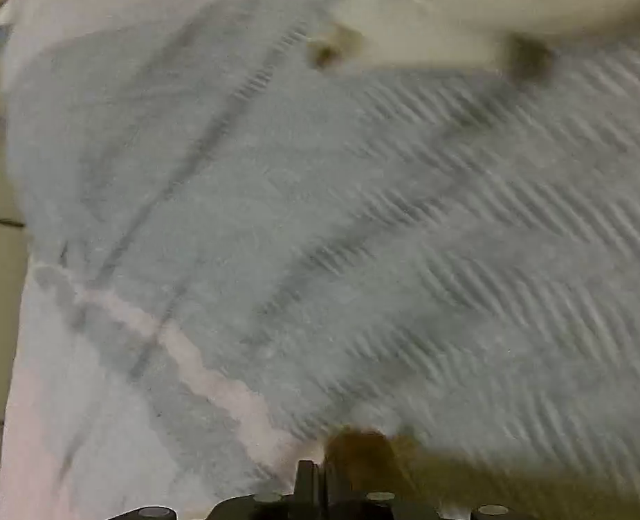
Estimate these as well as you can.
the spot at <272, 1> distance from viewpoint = 33.0 cm
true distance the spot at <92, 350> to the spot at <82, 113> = 25.3 cm
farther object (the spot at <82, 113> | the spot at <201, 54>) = the spot at <82, 113>
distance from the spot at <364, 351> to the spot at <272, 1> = 25.5 cm
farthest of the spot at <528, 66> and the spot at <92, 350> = the spot at <92, 350>
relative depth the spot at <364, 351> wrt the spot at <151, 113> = -22.2 cm
